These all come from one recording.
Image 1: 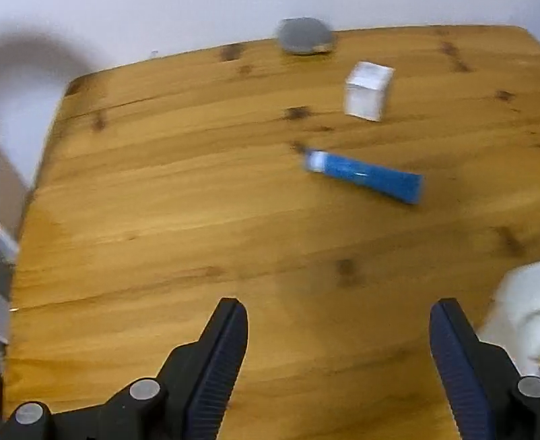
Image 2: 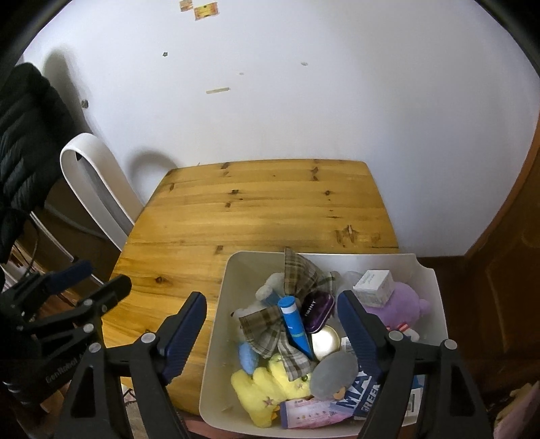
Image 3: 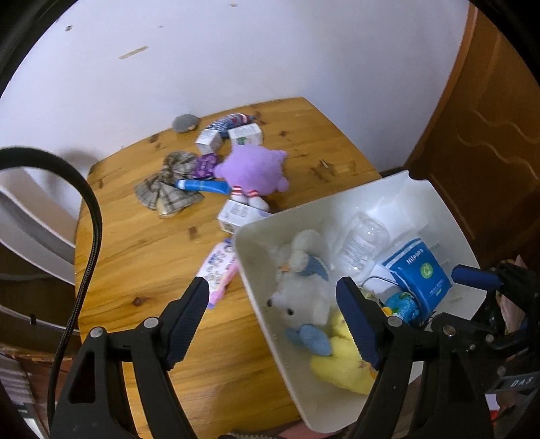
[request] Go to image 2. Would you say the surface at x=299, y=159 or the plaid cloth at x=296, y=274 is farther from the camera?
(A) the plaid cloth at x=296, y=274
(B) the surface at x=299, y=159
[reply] B
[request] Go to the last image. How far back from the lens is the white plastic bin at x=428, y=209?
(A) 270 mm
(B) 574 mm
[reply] A
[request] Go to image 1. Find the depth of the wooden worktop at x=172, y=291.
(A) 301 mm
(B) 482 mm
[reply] A
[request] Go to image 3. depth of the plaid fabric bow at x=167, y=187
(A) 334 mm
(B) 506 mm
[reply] A
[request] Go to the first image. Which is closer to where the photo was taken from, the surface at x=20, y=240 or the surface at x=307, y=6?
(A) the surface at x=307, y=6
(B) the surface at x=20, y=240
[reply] B
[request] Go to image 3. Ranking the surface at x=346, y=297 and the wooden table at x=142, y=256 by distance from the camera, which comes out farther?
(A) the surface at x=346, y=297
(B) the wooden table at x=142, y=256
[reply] B
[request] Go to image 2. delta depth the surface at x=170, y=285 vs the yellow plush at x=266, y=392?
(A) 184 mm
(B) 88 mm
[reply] A
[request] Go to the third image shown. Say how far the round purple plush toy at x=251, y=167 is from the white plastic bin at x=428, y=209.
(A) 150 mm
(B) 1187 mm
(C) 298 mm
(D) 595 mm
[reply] C
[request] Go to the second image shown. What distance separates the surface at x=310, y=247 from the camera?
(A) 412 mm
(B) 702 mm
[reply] A
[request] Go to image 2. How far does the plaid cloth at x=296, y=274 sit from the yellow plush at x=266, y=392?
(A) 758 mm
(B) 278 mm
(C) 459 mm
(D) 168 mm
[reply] D
